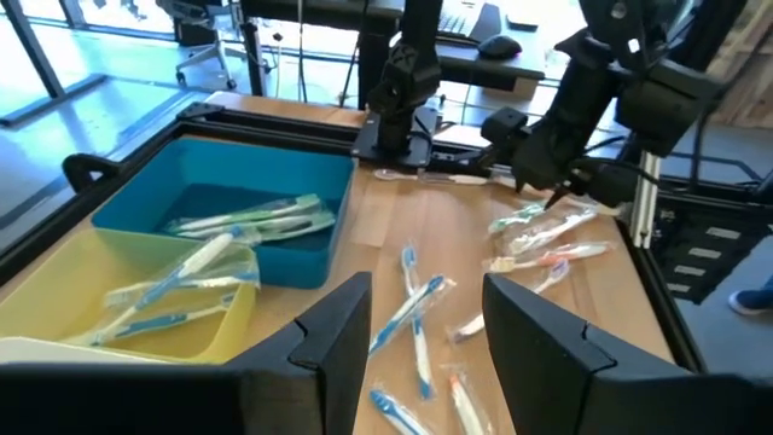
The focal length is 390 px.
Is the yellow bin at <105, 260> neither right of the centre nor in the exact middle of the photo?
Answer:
Yes
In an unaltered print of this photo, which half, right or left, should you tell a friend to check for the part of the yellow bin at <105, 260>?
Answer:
Left
